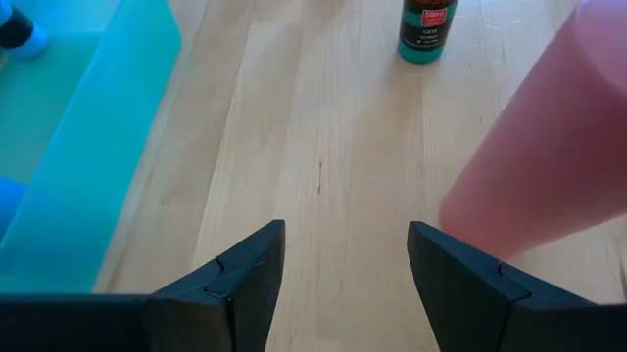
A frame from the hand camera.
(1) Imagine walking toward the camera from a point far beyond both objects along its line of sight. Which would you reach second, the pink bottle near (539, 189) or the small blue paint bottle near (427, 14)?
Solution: The pink bottle
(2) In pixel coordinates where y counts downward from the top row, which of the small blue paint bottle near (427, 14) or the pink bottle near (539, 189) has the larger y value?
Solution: The pink bottle
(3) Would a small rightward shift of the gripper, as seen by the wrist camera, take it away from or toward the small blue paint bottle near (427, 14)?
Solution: Toward
